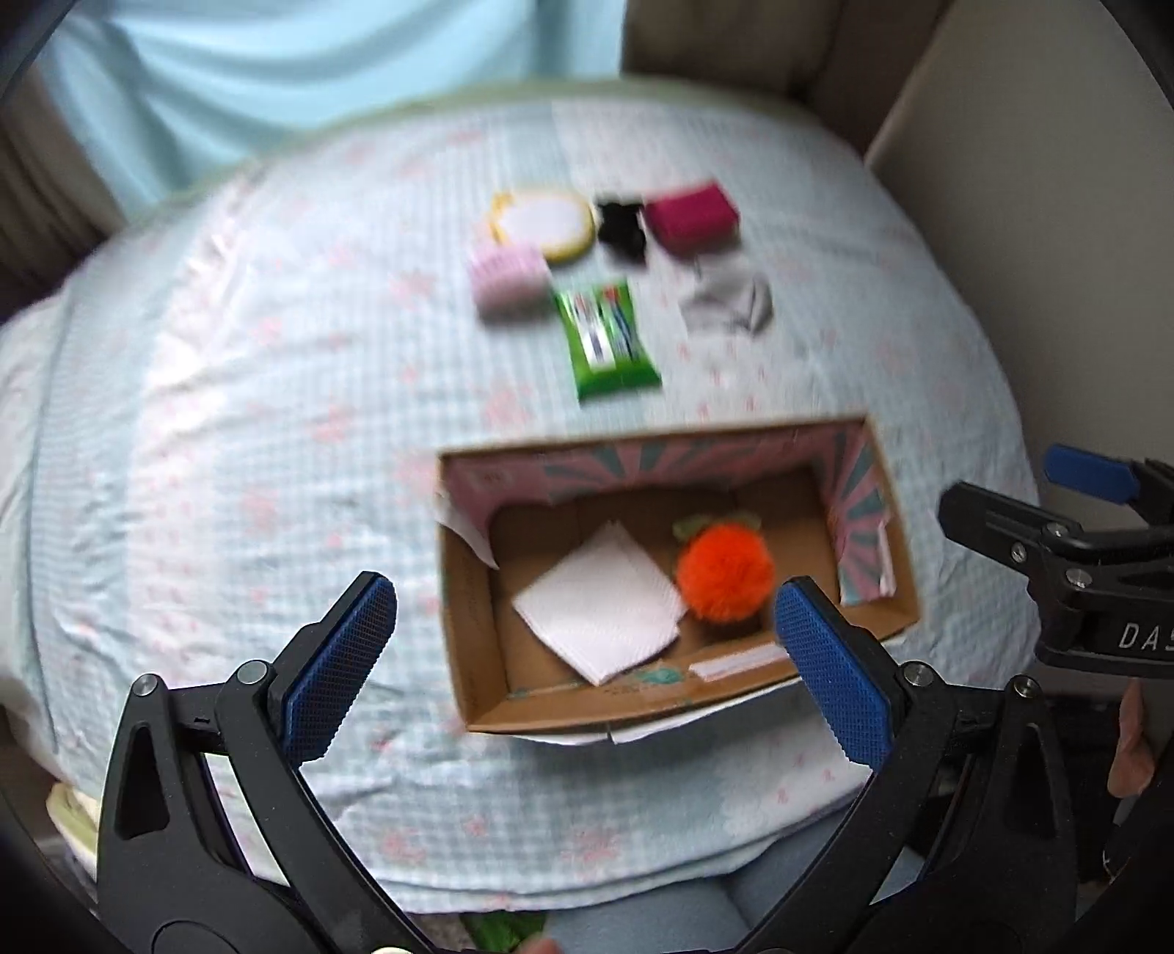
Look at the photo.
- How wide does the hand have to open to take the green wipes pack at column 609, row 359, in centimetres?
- 6.0 centimetres.
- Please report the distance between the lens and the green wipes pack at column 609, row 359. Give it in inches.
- 14.8 inches.
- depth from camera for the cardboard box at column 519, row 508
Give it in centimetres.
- 34.6 centimetres.
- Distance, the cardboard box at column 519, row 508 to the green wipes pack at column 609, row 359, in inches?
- 5.6 inches.
